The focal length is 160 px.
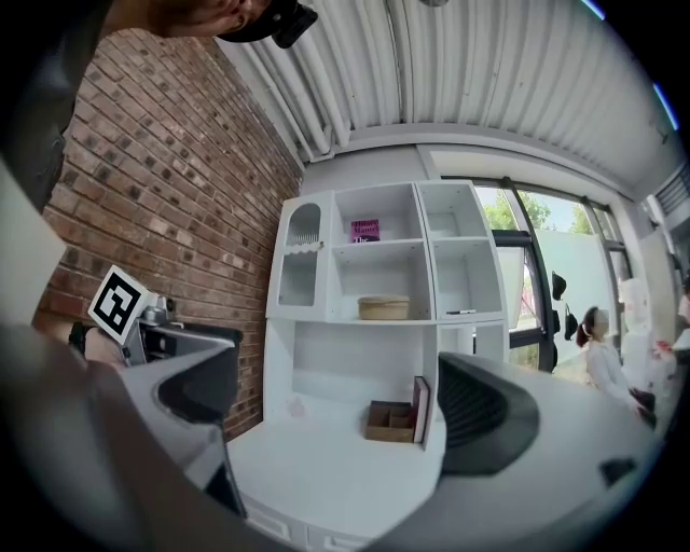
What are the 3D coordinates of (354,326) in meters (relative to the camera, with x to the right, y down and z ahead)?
(0.076, 0.295, 0.911)

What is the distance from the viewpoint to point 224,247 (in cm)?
61.9

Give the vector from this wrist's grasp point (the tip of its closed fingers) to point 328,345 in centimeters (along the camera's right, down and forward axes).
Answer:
(-6.8, 36.7, 81.3)

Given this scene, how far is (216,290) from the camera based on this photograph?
57.4 centimetres

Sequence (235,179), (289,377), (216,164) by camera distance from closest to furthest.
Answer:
(216,164) < (235,179) < (289,377)

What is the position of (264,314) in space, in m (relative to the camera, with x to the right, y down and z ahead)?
(-0.428, 0.222, 0.854)

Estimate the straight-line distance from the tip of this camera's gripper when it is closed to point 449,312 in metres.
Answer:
0.68

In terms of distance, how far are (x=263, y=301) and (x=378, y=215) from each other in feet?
2.75

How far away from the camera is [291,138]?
1.12m

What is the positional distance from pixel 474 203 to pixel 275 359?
1.21 m

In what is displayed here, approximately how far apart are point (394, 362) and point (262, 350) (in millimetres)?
727

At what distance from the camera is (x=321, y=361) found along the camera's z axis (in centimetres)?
90.4

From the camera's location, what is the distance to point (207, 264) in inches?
21.21

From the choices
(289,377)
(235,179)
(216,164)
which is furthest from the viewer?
(289,377)

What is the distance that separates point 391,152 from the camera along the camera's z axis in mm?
1206

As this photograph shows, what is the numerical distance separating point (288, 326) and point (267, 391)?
1.137 ft

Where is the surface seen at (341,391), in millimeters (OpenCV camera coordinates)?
(2, 681, 830)

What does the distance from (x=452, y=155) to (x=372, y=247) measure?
53.85 inches

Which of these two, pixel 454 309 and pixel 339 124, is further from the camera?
pixel 339 124

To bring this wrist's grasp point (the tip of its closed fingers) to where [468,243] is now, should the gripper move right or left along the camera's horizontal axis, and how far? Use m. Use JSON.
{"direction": "right", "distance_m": 0.552}

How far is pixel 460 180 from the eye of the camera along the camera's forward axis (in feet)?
2.09

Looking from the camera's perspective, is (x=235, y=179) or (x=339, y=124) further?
(x=339, y=124)

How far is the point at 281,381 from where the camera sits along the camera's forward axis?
28.91 inches

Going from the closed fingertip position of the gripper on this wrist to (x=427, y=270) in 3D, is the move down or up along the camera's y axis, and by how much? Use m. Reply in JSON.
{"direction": "up", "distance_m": 0.071}

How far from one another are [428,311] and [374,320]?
0.21 m

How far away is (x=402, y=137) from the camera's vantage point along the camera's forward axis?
1112 mm

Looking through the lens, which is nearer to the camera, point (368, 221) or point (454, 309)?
point (454, 309)
